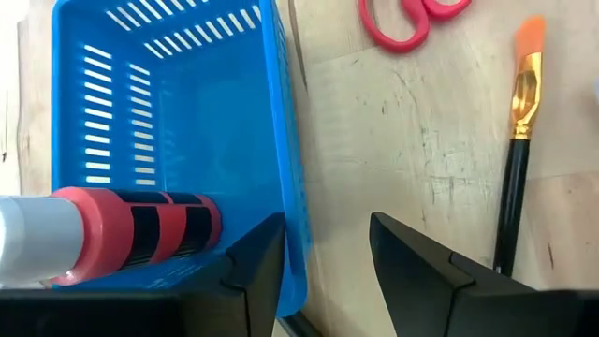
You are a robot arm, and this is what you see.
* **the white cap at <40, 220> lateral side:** left
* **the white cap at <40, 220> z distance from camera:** 0.09 metres
